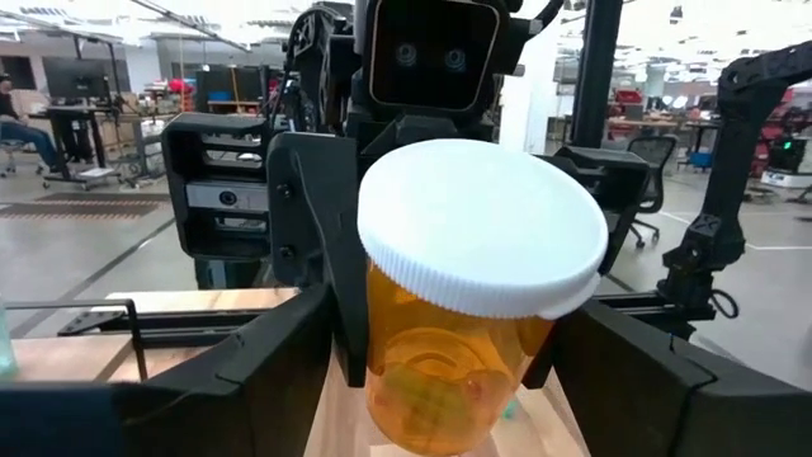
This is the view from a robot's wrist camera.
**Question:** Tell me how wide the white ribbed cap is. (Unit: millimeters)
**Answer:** 42

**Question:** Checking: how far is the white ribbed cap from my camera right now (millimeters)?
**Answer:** 68

